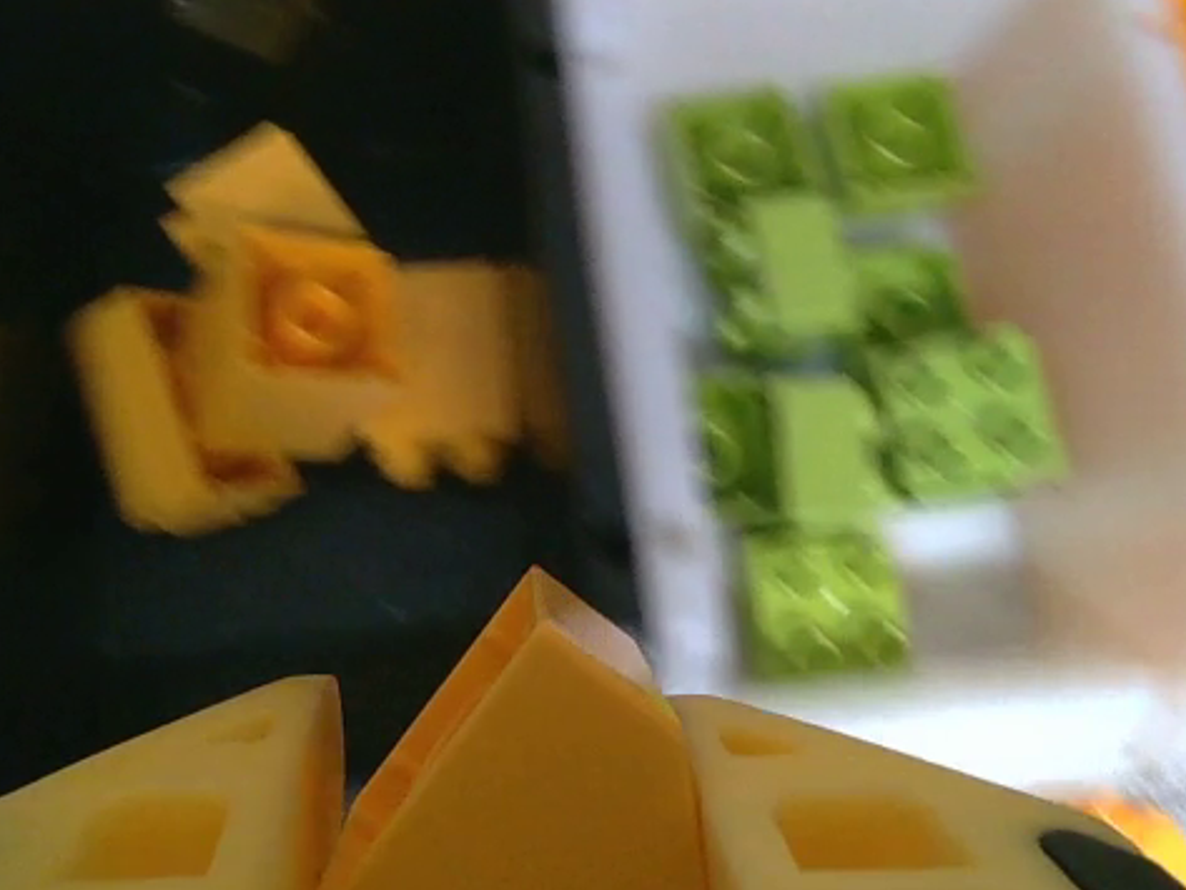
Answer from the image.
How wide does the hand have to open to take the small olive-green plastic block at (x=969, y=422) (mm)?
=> approximately 34 mm
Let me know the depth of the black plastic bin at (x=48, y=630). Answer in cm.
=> approximately 18.4 cm
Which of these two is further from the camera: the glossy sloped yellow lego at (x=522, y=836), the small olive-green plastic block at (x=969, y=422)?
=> the small olive-green plastic block
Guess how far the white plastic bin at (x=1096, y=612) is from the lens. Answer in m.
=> approximately 0.220 m
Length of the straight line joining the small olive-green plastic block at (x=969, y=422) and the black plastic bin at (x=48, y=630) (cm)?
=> approximately 19.4 cm
